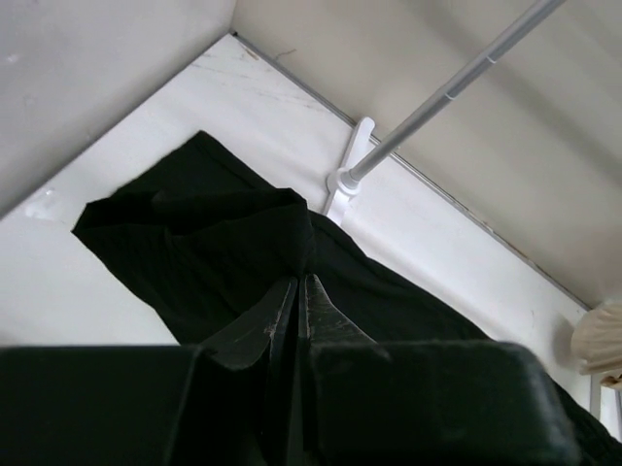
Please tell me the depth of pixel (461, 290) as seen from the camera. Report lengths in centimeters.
72.3
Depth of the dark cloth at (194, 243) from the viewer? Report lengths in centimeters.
16.4
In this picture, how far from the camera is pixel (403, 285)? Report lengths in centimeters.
64.8
